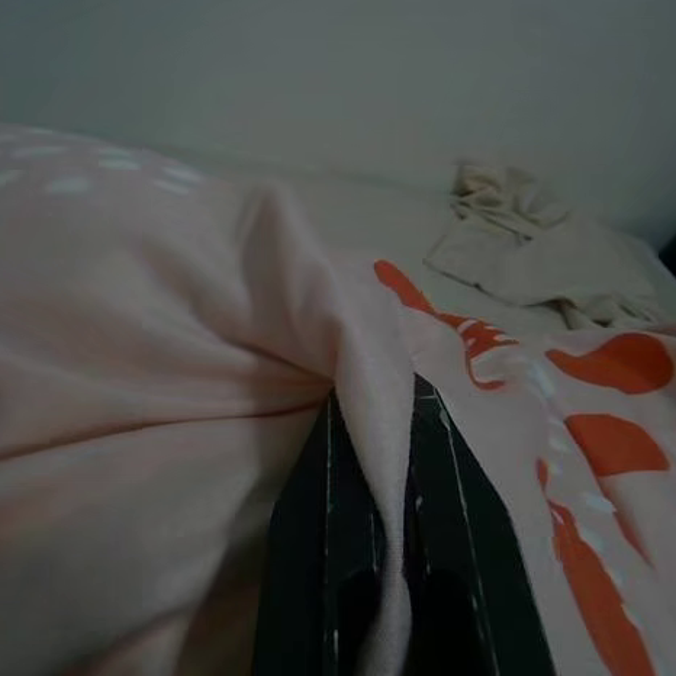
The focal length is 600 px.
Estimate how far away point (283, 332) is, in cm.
10.8
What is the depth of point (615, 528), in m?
0.120
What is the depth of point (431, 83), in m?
0.875
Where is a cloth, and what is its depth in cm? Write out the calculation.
Position in the image: (520, 244)
Edge pixels: (454, 210), (655, 298)
Size in pixels = √((655 − 454)² + (298 − 210)²) = 219 px
Real size ≈ 35.4 cm
Depth = focal length × real size ÷ size in pixels = 600 × 35.4 ÷ 219 = 97.0 cm
